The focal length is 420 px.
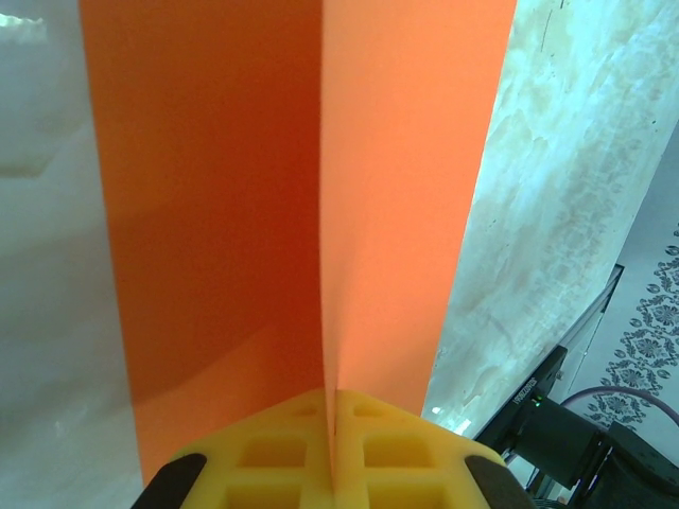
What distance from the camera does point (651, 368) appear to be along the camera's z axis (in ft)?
1.96

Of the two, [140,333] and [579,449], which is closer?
[140,333]

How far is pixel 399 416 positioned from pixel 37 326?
64mm

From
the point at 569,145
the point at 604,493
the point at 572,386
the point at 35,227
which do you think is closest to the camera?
the point at 35,227

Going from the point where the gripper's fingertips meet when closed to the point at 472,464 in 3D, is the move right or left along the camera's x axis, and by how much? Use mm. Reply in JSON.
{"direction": "right", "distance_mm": 20}

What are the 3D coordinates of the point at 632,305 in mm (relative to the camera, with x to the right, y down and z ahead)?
(426, 68, 586)

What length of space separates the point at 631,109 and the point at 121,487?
1.157ft

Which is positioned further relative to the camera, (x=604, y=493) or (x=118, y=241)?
(x=604, y=493)

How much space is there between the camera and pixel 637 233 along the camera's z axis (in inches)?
21.56

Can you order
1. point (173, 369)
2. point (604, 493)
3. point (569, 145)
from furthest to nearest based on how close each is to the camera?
1. point (604, 493)
2. point (569, 145)
3. point (173, 369)

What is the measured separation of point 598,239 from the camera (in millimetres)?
378

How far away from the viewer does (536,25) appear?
14.6cm

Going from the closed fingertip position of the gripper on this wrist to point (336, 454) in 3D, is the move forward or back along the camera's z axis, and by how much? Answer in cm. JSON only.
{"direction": "back", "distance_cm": 3.0}

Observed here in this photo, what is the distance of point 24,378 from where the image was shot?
7.0 cm

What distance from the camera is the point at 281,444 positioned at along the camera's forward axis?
72 mm

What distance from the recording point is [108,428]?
87 millimetres

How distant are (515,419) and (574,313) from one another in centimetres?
14.6

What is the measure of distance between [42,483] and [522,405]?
1.260 feet

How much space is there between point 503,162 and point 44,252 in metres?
0.16

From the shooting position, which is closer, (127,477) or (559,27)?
(127,477)

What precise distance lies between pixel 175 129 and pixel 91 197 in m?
0.02

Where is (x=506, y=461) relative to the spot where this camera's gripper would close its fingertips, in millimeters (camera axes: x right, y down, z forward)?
(161, 156, 292)

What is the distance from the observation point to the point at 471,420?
30.8 centimetres

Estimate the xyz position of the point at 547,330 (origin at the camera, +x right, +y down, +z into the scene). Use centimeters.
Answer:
(19.7, 6.6, 38.0)

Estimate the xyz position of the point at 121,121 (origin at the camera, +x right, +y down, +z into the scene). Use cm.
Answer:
(-3.2, -2.1, 6.3)

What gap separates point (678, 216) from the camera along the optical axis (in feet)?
1.69

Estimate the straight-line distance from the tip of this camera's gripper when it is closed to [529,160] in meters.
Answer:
0.15
